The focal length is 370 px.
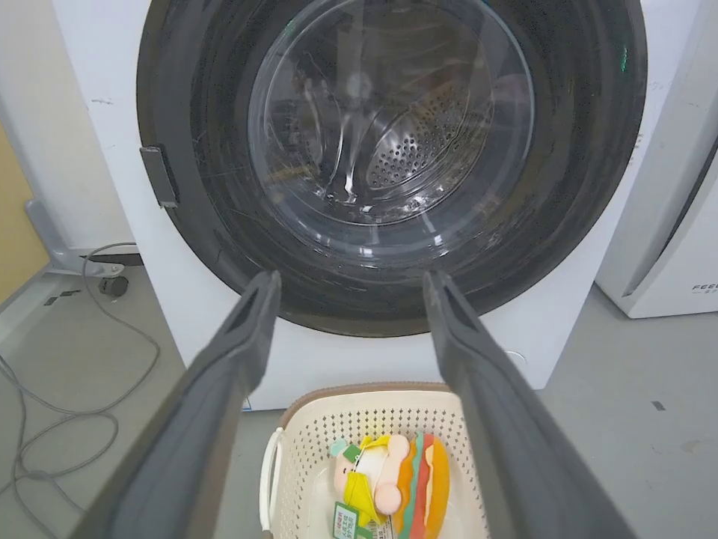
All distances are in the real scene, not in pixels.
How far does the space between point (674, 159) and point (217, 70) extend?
0.804 meters

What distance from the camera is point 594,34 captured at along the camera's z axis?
1.012 feet

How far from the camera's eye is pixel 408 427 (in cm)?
57.1

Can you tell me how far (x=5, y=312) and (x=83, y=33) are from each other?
872 millimetres

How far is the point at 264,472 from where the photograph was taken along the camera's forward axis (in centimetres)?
40.4

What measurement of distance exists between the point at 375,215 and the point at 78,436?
66.3 cm

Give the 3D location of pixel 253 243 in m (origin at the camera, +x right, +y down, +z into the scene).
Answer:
(-0.124, -0.030, 0.424)

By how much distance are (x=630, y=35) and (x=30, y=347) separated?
3.906ft

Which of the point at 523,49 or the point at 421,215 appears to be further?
the point at 421,215

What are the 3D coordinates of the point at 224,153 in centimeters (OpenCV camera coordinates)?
(-14.3, -12.2, 37.9)

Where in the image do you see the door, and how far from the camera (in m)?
(587, 172), 0.380 m

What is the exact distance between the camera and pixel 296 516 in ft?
1.653

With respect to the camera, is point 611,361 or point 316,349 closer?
point 316,349

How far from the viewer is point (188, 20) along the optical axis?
0.294 m

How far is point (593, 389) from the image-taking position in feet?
2.294

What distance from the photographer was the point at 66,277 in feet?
3.351

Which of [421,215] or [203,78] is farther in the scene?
[421,215]

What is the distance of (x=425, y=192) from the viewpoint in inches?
18.24
